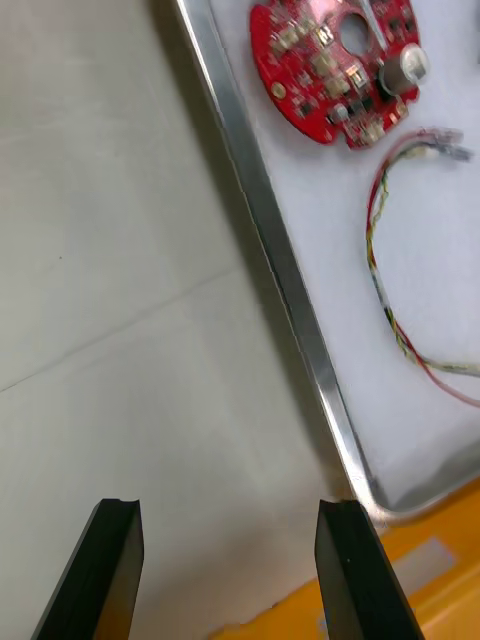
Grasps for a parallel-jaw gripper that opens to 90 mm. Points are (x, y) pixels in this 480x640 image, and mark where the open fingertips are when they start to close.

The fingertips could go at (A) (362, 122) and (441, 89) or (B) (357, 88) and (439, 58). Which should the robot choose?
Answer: B

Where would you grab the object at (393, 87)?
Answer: [[384, 33], [412, 113]]

